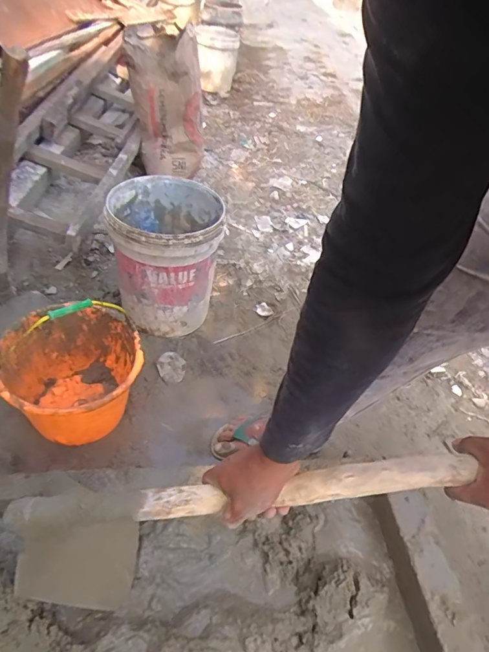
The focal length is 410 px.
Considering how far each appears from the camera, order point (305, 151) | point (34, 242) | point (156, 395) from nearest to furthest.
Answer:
point (156, 395)
point (34, 242)
point (305, 151)

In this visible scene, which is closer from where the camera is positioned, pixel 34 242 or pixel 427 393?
pixel 427 393

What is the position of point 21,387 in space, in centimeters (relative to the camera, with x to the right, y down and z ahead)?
(-51.4, 14.1, 95.1)

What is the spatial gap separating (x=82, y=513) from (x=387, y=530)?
23.99 inches

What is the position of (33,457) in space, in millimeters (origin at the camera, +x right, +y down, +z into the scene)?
(-471, 294, 924)

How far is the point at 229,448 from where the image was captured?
952mm

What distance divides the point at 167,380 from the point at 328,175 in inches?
60.00

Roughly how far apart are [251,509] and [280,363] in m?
0.734

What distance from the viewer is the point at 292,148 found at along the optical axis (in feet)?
7.716

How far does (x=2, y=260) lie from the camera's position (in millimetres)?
1092

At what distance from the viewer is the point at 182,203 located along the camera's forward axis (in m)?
1.205

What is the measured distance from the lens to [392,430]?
3.620 feet

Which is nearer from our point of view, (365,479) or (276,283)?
(365,479)

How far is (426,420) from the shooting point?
44.90 inches

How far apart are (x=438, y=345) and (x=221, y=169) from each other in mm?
1710

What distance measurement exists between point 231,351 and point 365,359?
844 millimetres

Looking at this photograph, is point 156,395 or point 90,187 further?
point 90,187

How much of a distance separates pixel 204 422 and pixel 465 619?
63.2cm

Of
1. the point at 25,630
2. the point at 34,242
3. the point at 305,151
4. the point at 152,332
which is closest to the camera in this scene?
the point at 25,630

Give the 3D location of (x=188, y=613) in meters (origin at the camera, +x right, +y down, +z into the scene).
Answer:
(-0.093, 0.480, 0.690)

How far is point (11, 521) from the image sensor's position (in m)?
0.580

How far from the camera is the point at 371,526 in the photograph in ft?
2.761

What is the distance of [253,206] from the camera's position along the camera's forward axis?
72.94 inches
